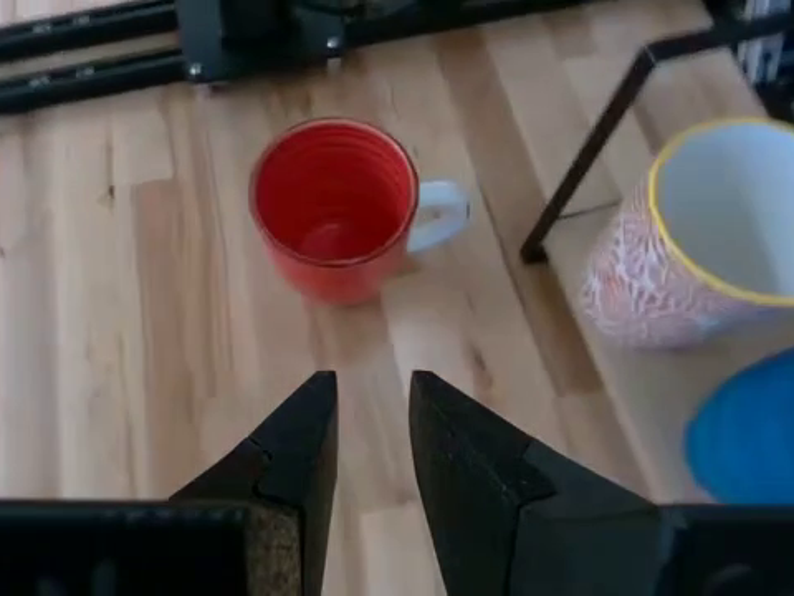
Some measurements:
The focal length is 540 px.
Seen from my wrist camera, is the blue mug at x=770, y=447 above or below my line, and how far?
2.8 in down
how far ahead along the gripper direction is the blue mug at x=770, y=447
3.3 in
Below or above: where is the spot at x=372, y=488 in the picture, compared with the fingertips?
below
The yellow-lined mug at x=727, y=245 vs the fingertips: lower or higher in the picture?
higher
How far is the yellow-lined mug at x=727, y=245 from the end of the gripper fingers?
7.7 in
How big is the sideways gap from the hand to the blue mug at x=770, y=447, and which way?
6.5 in to the right
